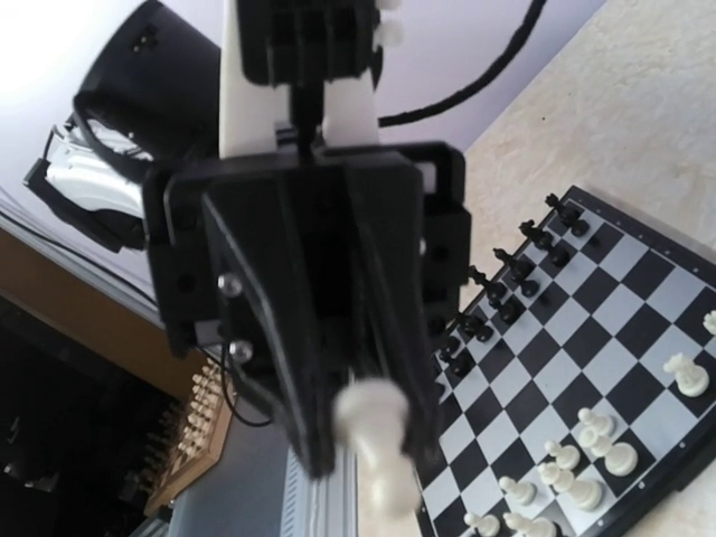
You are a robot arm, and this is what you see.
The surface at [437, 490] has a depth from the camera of 0.42 metres.
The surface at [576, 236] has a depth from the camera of 0.46 metres.
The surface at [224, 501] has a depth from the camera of 0.79 metres.
